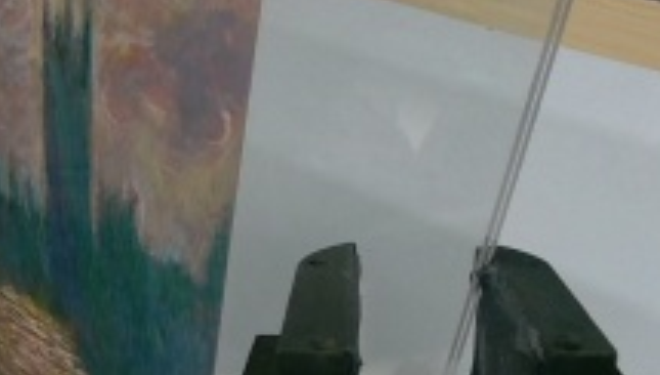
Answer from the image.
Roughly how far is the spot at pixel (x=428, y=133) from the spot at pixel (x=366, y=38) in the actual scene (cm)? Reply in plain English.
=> Around 1.5 centimetres.
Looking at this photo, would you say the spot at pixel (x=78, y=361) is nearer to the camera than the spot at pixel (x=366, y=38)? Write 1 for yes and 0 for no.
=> 0
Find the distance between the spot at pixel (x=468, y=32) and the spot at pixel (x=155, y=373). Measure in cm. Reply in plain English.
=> Roughly 9.7 centimetres in a straight line.
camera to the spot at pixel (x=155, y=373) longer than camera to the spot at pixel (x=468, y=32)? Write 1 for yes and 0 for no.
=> 1
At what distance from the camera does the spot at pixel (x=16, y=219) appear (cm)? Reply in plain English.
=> Maybe 16.8 centimetres.
